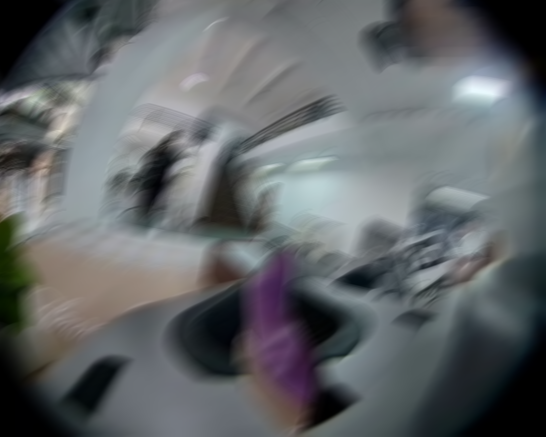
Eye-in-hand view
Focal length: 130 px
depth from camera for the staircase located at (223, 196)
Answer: roughly 363 centimeters
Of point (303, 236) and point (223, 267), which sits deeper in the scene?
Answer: point (303, 236)
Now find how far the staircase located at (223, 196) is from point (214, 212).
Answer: roughly 87 centimeters
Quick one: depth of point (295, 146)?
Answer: roughly 291 centimeters
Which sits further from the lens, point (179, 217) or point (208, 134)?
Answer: point (208, 134)
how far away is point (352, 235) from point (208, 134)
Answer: roughly 724 centimeters
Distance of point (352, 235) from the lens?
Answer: roughly 265 centimeters
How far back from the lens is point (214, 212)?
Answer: roughly 292 centimeters
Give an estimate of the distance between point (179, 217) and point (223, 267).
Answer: roughly 291 centimeters
